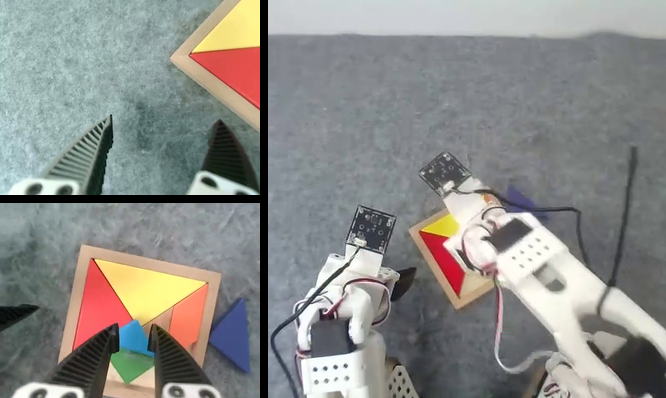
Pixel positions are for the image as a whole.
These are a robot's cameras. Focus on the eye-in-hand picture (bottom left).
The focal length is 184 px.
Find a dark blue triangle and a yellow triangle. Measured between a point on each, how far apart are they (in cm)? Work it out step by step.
Dark blue triangle: at (231, 333), depth ≈ 15.8 cm
Yellow triangle: at (150, 290), depth ≈ 15.9 cm
Gap in the image plane ≈ 7.8 cm
Depth gap = 15.9 − 15.8 = 0.1 cm
Total distance = √(gap in the image plane² + depth gap²) = √(7.8² + 0.1²) = 7.8 cm
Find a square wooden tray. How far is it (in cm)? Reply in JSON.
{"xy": [150, 261], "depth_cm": 15.9}
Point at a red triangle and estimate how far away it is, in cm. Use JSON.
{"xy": [98, 308], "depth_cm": 16.0}
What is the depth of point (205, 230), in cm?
16.4
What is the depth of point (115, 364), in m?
0.157
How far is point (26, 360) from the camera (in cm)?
16.4
